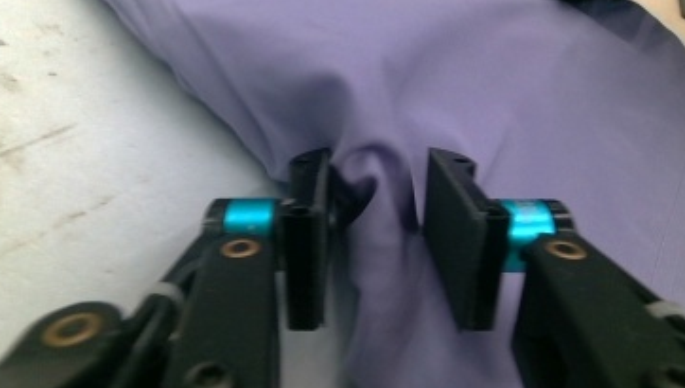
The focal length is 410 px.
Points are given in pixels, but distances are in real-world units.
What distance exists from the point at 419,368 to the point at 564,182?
10.2 cm

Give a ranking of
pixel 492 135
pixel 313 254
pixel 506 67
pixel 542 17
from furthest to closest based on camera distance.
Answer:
pixel 542 17, pixel 506 67, pixel 492 135, pixel 313 254

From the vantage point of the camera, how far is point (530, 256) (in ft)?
0.233

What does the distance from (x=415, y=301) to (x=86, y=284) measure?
7.3 cm

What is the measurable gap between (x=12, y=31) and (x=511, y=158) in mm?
160

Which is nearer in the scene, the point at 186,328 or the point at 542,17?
the point at 186,328

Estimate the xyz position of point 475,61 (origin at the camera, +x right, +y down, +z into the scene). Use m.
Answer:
(0.055, -0.055, 0.167)

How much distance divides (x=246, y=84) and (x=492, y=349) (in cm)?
8.5

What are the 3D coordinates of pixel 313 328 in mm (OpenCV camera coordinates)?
(-6, 26, 79)

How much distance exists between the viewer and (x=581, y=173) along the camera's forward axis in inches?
6.39

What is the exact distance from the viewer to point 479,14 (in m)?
0.179

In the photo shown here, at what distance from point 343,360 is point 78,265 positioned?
6.2cm

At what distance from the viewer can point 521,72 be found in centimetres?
17.6

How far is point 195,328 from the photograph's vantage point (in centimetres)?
5.3

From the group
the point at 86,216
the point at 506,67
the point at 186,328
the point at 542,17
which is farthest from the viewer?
the point at 542,17

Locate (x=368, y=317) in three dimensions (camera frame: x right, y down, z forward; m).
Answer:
(0.005, 0.026, 0.089)

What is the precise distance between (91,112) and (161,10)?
33 millimetres

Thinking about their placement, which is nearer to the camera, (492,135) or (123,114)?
(123,114)

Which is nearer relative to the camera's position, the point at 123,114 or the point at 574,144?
the point at 123,114

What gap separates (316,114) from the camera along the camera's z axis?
0.336ft

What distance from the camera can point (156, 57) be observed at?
0.373 ft

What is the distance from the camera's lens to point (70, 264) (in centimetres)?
9.0

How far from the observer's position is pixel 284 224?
7.3cm
